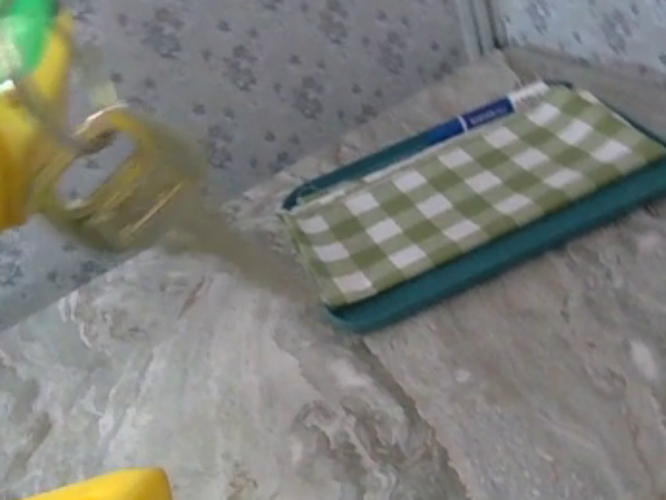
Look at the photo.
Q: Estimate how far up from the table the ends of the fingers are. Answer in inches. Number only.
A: 11.1
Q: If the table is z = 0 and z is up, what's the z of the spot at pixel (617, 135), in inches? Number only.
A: 0.7
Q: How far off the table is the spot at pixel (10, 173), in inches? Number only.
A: 12.7
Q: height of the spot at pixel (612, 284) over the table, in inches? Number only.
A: 0.0
